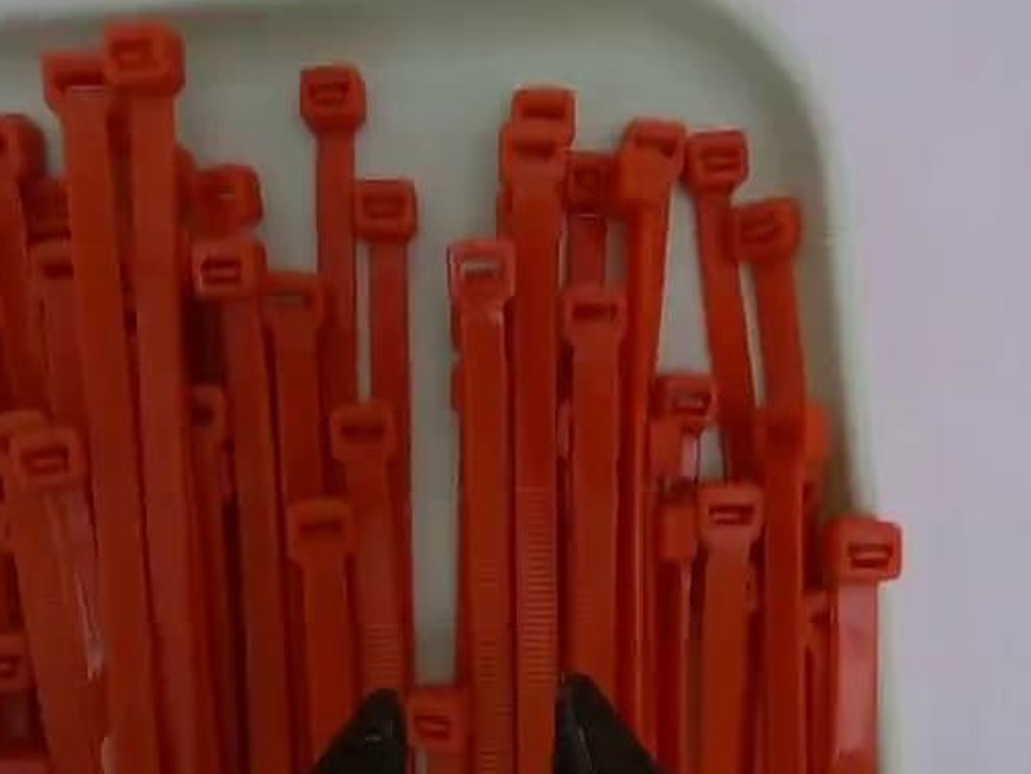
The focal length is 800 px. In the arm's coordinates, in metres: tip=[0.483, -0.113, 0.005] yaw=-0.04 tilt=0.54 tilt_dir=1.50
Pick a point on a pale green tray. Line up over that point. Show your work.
Pale green tray: pixel (709, 17)
Where the gripper would land: (481, 683)
Offset right in the image ~ 0.034 m
Offset up in the image ~ 0.098 m
Image right, in the arm's axes = (cos(yaw), sin(yaw)) = (cos(-0.04), sin(-0.04)) = (0.999, -0.040)
Image up, in the arm's axes = (-sin(yaw), cos(yaw)) = (0.040, 0.999)
Move = offset right * image right + offset up * image up = 0.034 * (0.999, -0.040) + 0.098 * (0.040, 0.999) = (0.038, 0.097) m
Target = tip + move = (0.483, -0.113) + (0.038, 0.097) = (0.521, -0.016) m
Distance to move = sqrt(0.038**2 + 0.097**2) = 0.104 m
Lined up to begin with (within 0.02 m)? 0.104 >= 0.02, so no
